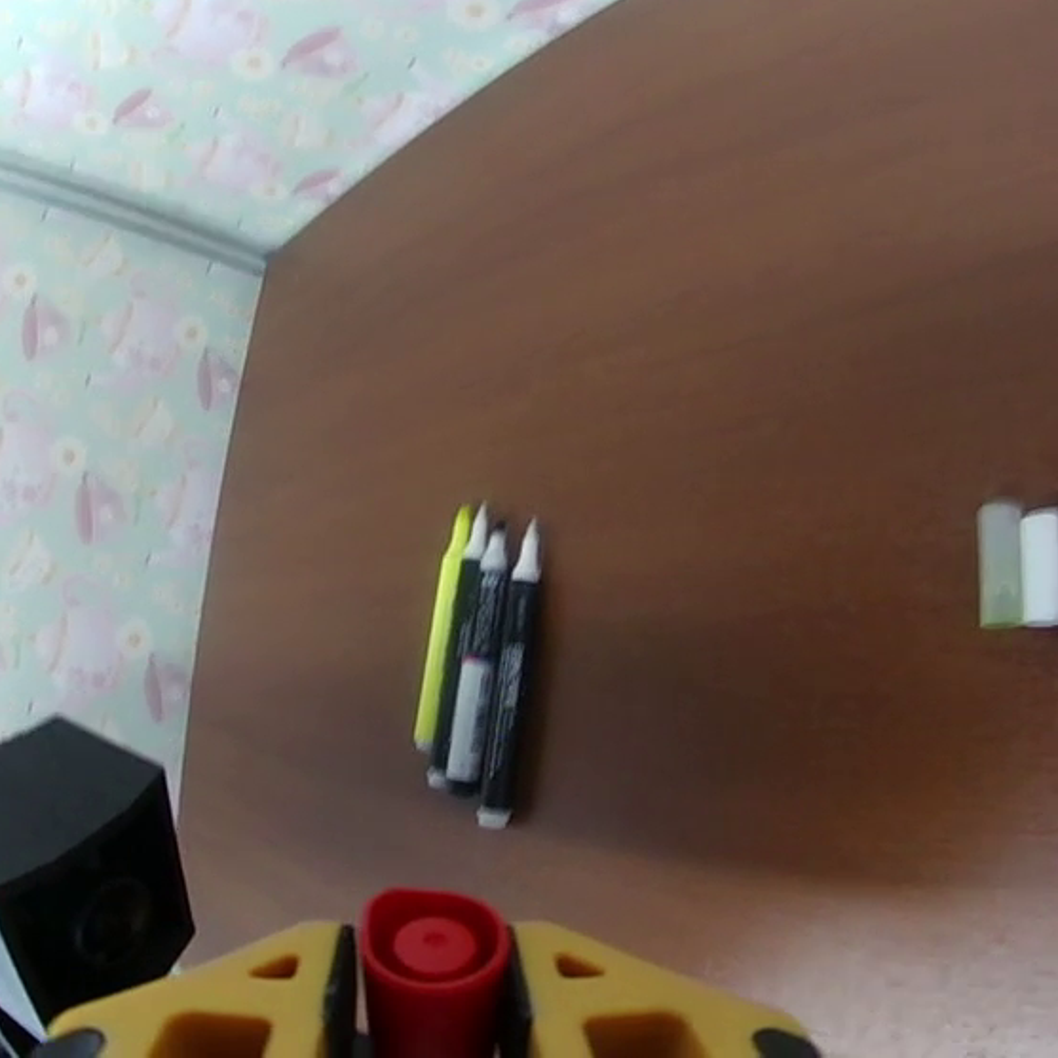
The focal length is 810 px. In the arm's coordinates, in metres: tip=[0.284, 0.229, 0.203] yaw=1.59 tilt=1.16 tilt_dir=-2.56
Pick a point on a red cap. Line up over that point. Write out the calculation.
Red cap: pixel (435, 952)
Going straight down, the gripper lands at: (466, 935)
Offset right in the image ~ 0.005 m (as if seen from straight overhead; perspective puts the point's pixel left of the landing spot)
Offset up in the image ~ -0.001 m
Image right, in the arm's axes = (cos(yaw), sin(yaw)) = (cos(1.59), sin(1.59)) = (-0.019, 1.000)
Image up, in the arm's axes = (-sin(yaw), cos(yaw)) = (-1.000, -0.019)
Move = offset right * image right + offset up * image up = 0.005 * (-0.019, 1.000) + (-0.001) * (-1.000, -0.019) = (0.001, 0.005) m
Target = tip + move = (0.284, 0.229) + (0.001, 0.005) = (0.285, 0.234) m
Distance to move = sqrt(0.001**2 + 0.005**2) = 0.005 m
Lined up before moving (within 0.02 m)? 0.005 < 0.02, so yes
